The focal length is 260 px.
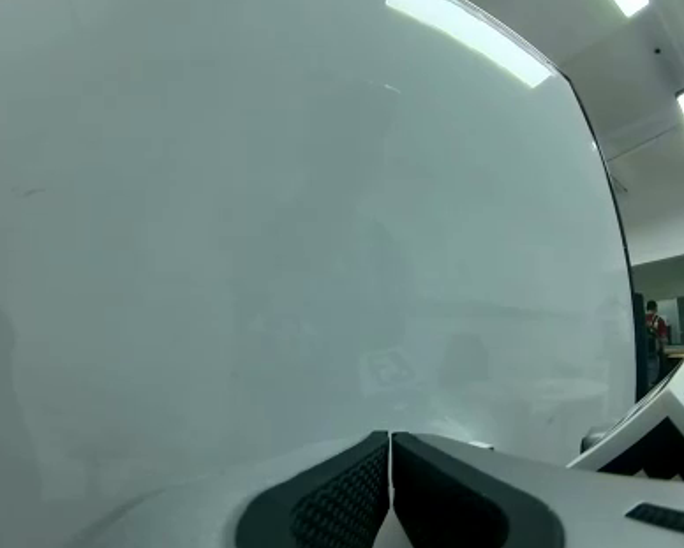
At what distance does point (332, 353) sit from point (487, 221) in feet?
0.636

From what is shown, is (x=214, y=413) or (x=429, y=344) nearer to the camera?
(x=214, y=413)

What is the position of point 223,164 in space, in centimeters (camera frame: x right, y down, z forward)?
(-8.4, -7.7, 18.0)

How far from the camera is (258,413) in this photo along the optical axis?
0.494ft

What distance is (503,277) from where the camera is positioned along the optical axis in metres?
0.226

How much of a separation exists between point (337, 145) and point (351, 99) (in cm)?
5.9

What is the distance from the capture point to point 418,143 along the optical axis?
234mm

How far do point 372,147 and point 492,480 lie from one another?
0.234m

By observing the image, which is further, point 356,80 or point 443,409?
point 356,80

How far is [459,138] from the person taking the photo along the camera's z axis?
253 millimetres

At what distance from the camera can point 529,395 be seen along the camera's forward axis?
20.6 centimetres

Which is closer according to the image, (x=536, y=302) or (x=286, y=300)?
(x=286, y=300)

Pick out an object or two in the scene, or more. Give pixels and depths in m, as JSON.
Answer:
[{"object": "board", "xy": [231, 210], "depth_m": 0.175}]

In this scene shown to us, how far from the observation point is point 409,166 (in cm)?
22.4

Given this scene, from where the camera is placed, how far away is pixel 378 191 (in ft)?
0.684

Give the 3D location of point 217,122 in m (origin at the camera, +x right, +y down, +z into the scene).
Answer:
(-0.096, -0.115, 0.186)

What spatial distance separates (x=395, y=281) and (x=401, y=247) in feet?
0.091

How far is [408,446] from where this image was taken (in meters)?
0.080
